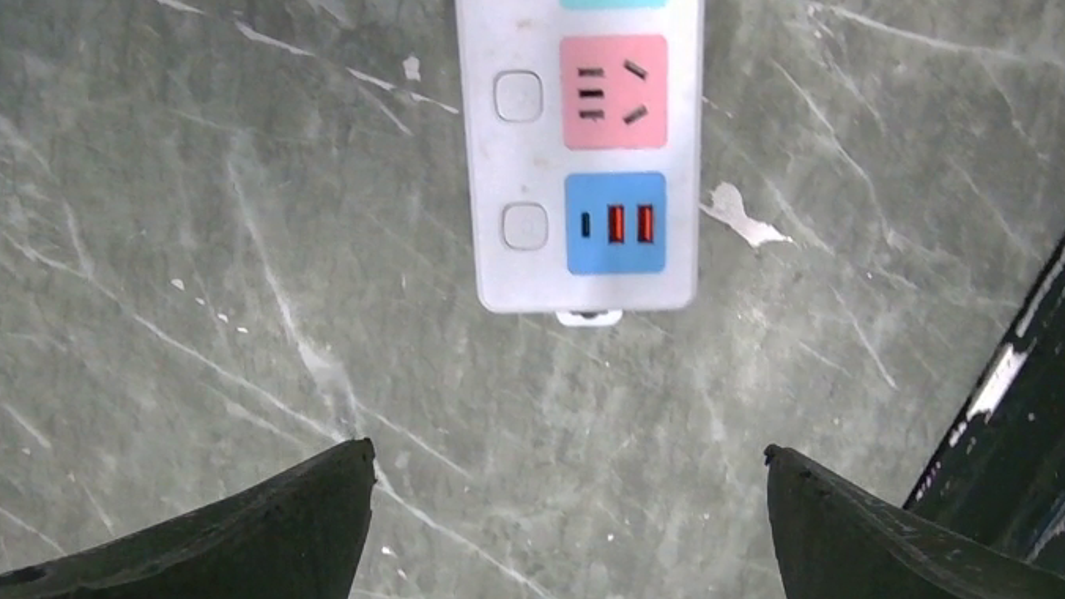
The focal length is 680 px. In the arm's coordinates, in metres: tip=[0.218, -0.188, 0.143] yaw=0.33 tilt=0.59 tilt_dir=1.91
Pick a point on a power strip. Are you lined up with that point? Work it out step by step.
Power strip: at (580, 60)
Where the gripper would land: (584, 326)
Error right in the picture ~ -0.001 m
Error up in the picture ~ 0.093 m
Picture right, in the arm's axes = (cos(yaw), sin(yaw)) = (cos(0.33), sin(0.33)) = (0.946, 0.324)
Picture up, in the arm's axes = (-sin(yaw), cos(yaw)) = (-0.324, 0.946)
Move = error right * picture right + error up * picture up = -0.001 * (0.946, 0.324) + 0.093 * (-0.324, 0.946) = (-0.031, 0.088) m
New position = tip + move = (0.218, -0.188) + (-0.031, 0.088) = (0.187, -0.100) m
Length of the move = sqrt((-0.031)**2 + 0.088**2) = 0.093 m
Lined up (within 0.02 m)? 0.093 >= 0.02, so no
